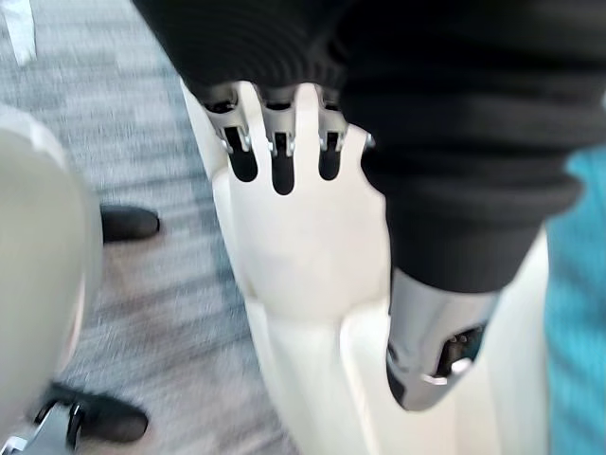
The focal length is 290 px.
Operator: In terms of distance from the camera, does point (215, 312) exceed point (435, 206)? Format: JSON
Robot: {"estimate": true}
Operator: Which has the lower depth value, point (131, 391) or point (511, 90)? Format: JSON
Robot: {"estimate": "point (511, 90)"}
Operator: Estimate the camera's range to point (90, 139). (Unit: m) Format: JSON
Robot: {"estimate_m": 0.51}
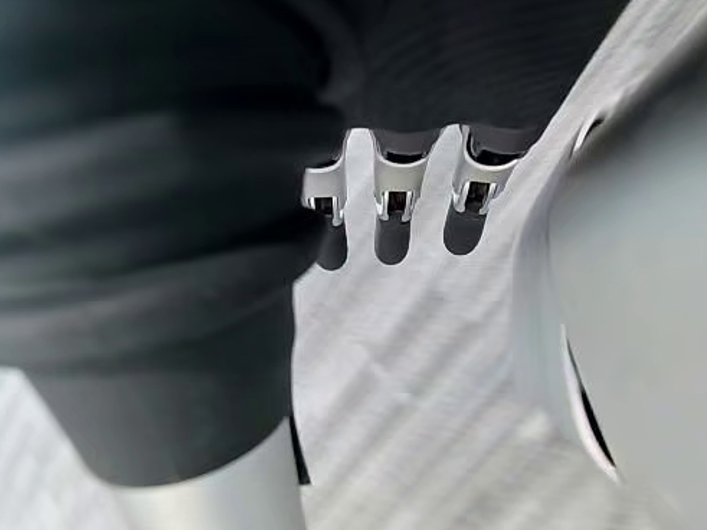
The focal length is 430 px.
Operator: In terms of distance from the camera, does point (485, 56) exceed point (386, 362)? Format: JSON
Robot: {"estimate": false}
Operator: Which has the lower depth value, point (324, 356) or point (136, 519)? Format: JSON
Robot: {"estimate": "point (136, 519)"}
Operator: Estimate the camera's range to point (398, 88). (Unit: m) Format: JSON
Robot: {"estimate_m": 0.09}
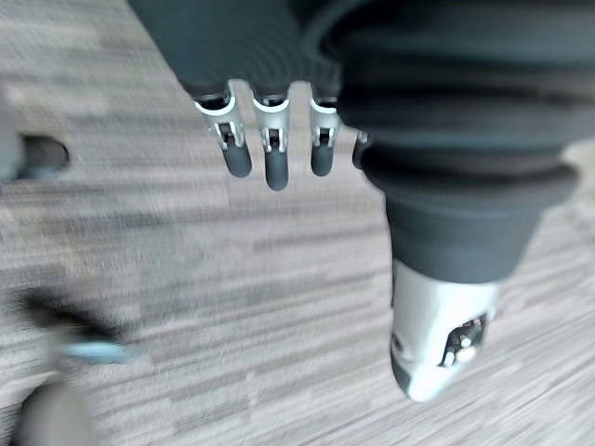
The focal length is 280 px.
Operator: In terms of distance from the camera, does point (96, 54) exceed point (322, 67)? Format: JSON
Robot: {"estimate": true}
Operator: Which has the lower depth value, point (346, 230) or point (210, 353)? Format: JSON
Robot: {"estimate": "point (210, 353)"}
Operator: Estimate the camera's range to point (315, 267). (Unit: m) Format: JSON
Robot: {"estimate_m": 0.75}
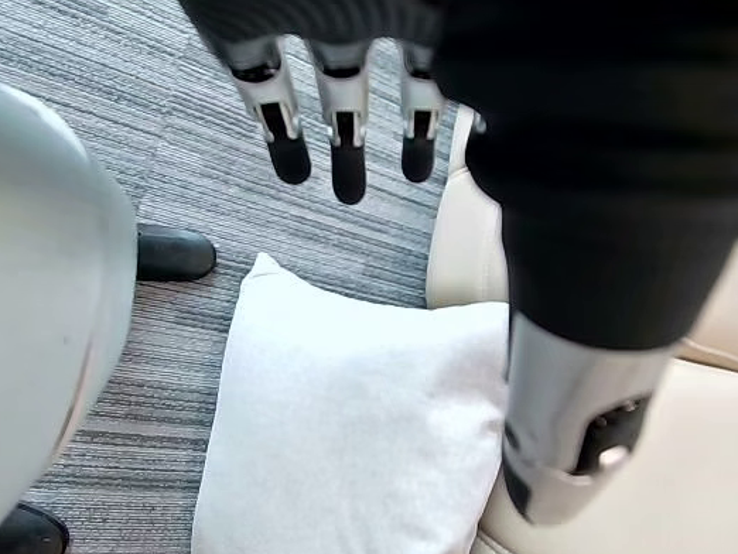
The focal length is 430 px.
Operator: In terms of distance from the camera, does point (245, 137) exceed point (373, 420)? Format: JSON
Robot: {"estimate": true}
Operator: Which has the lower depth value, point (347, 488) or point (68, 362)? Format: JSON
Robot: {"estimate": "point (68, 362)"}
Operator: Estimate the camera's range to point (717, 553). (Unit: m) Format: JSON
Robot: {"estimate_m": 0.35}
